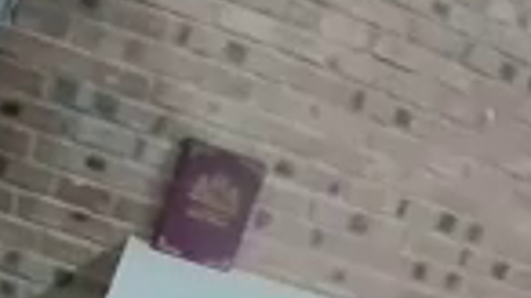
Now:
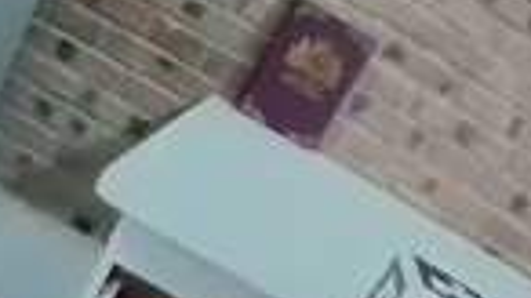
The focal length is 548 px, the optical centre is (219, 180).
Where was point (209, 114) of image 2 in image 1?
[135, 257]
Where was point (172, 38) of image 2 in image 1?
[80, 192]
